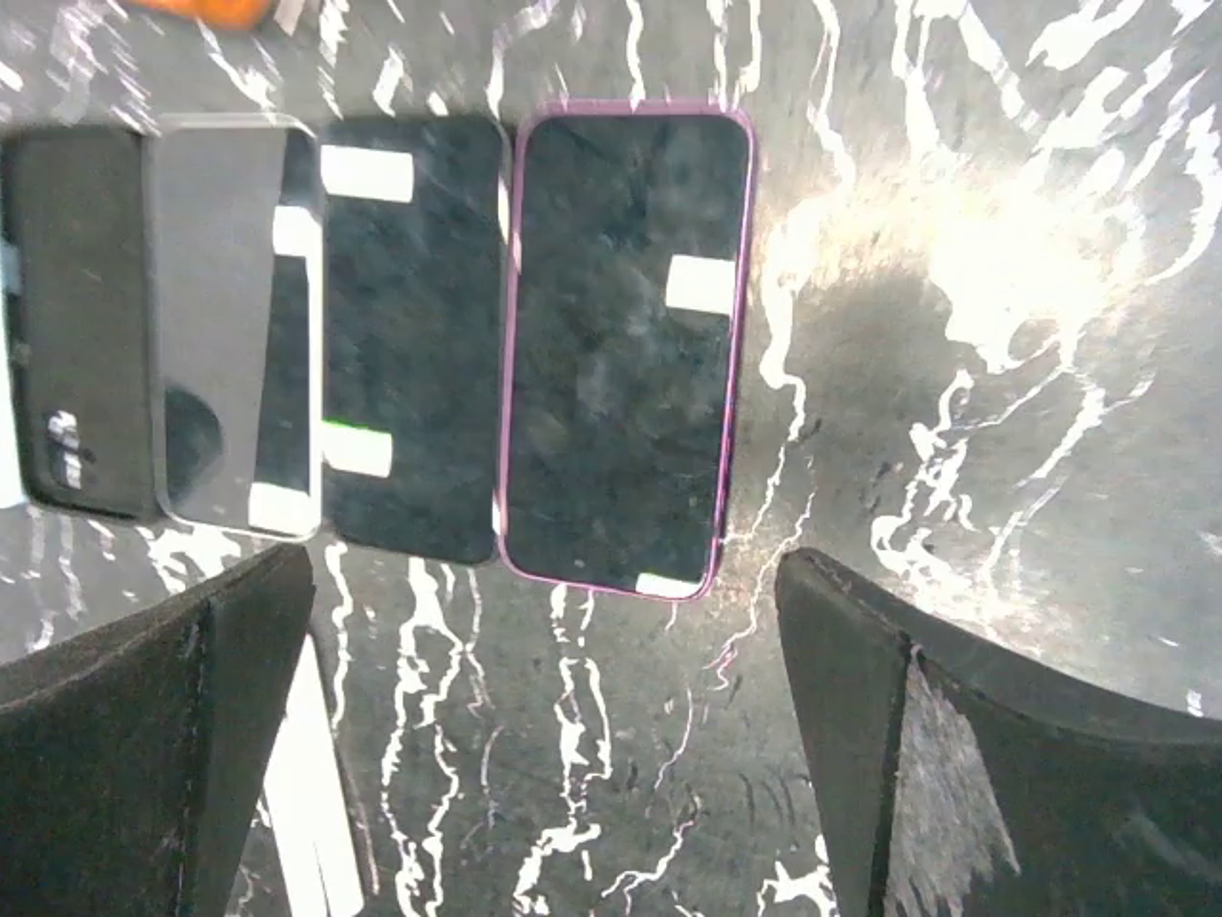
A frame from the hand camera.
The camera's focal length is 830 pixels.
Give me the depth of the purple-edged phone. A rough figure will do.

25 cm

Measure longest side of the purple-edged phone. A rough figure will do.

15 cm

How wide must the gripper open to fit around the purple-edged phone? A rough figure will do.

7 cm

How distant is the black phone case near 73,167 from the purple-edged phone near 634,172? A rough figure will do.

22 cm

